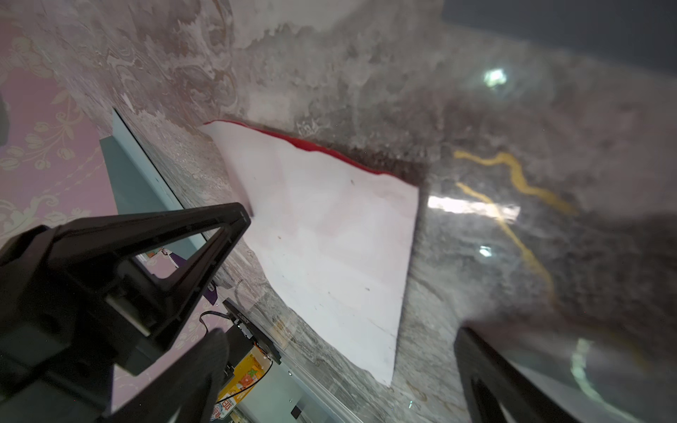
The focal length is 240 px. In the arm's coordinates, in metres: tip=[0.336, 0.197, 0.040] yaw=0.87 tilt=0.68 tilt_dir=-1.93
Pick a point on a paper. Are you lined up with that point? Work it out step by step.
Paper: pixel (330, 232)
Spot straight below the gripper: (380, 285)
Offset right in the image ≈ -0.030 m
Offset up in the image ≈ 0.015 m
Image right, in the arm's axes = (cos(yaw), sin(yaw)) = (cos(0.87), sin(0.87)) = (0.645, 0.764)
Image up, in the arm's axes = (-sin(yaw), cos(yaw)) = (-0.764, 0.645)
Move = offset right × image right + offset up × image up = -0.030 × (0.645, 0.764) + 0.015 × (-0.764, 0.645) = (-0.031, -0.013) m
Goal = tip + move = (0.336, 0.197) + (-0.031, -0.013) = (0.305, 0.184) m
Distance to move = √((-0.031)² + (-0.013)²) = 0.034 m
Lined up (within 0.02 m)? 0.034 ≥ 0.02, so no
